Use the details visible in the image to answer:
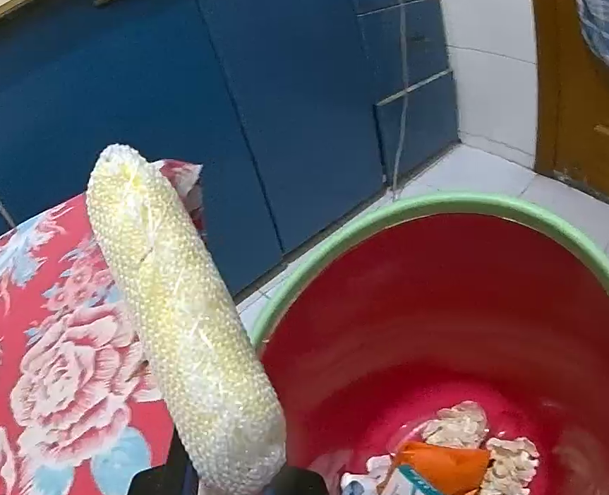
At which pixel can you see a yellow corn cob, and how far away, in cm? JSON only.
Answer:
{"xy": [181, 330], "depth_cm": 7.7}

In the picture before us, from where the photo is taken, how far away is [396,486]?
31.3cm

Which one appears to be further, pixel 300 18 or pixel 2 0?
pixel 300 18

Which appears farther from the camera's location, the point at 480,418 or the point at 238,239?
the point at 238,239

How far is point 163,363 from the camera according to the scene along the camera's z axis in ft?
0.253

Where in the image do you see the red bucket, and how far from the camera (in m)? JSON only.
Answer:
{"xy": [478, 308], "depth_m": 0.320}

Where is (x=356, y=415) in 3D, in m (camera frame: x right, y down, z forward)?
(0.052, 0.153, 0.381)

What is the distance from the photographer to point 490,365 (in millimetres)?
362

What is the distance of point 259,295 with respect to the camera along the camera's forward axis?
101.8cm

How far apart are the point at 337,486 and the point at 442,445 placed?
4.14 inches

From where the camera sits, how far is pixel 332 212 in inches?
44.03

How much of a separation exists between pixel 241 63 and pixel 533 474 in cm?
79.5

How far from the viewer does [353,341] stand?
332mm

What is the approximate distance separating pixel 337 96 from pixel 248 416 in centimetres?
99.3

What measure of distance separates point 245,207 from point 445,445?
679 millimetres

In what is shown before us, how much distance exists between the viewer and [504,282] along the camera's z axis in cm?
28.7

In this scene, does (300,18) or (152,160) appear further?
(300,18)

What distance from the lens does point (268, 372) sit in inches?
10.43

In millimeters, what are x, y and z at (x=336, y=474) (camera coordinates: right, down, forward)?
(36, 207, 363)
